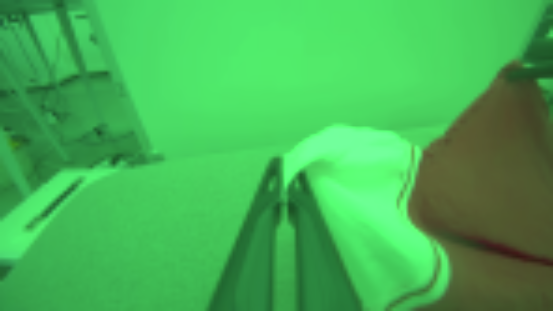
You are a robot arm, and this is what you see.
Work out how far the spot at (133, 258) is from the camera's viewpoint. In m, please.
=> 0.24 meters
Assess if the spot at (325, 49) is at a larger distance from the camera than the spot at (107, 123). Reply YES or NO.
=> NO
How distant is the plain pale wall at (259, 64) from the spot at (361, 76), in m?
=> 0.29 meters
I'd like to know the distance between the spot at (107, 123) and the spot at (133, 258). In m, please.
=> 1.60 meters
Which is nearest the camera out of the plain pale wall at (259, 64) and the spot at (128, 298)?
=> the spot at (128, 298)
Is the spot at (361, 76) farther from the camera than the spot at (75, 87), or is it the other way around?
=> the spot at (75, 87)
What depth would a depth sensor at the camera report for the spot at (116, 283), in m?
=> 0.22 meters
